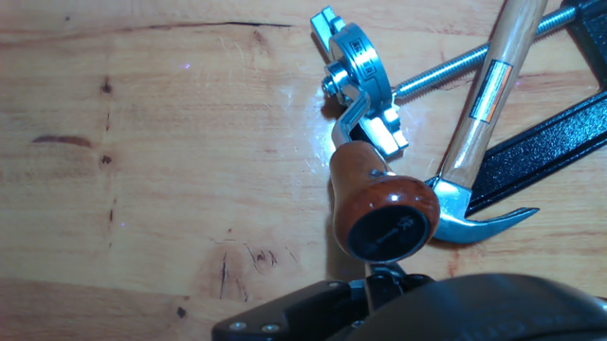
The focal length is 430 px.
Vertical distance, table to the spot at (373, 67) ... 9.0 cm.
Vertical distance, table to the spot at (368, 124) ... 3.6 cm.
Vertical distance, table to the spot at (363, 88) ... 8.4 cm.
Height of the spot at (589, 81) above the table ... 0.0 cm.
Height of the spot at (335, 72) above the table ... 6.9 cm.
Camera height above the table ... 41.4 cm.
